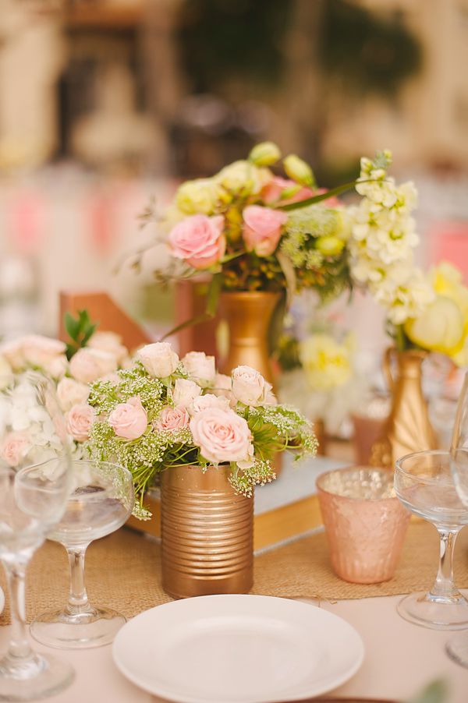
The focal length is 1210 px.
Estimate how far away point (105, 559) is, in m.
1.055
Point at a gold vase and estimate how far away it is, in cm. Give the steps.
Location: (204, 533)
Endpoints: (193, 466), (214, 592)
Apparent size = √((214 - 193)² + (592 - 466)²) = 128 px
Real size ≈ 10.2 cm
Depth = focal length · real size / apparent size = 1210 · 10.2 / 128 = 96.4 cm
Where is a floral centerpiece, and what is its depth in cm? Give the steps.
Location: (191, 420)
Endpoints: (90, 406), (313, 434)
Apparent size = √((313 - 90)² + (434 - 406)²) = 225 px
Real size ≈ 17.8 cm
Depth = focal length · real size / apparent size = 1210 · 17.8 / 225 = 95.7 cm
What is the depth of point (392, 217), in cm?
110.3
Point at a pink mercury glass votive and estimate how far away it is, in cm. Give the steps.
Location: (362, 523)
Endpoints: (351, 467), (374, 582)
Apparent size = √((374 - 351)² + (582 - 467)²) = 117 px
Real size ≈ 9.8 cm
Depth = focal length · real size / apparent size = 1210 · 9.8 / 117 = 101.4 cm
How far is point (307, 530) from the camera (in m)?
1.124
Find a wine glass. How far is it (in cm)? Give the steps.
Location: (76, 535)
Endpoints: (69, 648), (104, 462)
Apparent size = √((104 - 69)² + (648 - 462)²) = 189 px
Real size ≈ 14.3 cm
Depth = focal length · real size / apparent size = 1210 · 14.3 / 189 = 91.6 cm
